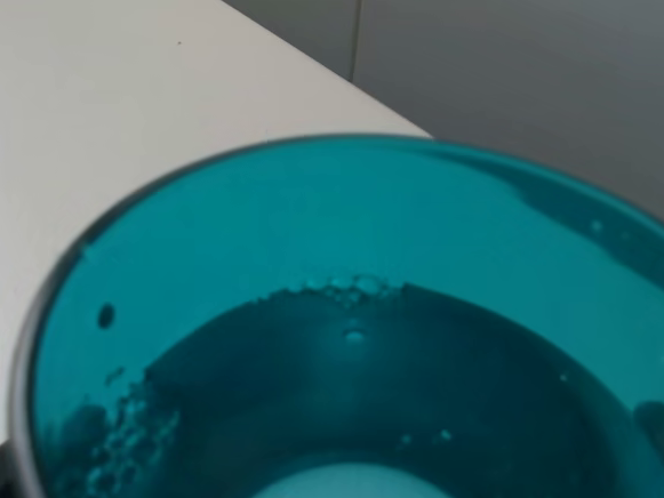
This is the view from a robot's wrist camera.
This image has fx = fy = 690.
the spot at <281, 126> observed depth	286 millimeters
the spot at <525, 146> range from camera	413 millimeters
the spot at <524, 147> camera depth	414 millimeters
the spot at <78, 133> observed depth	270 millimeters
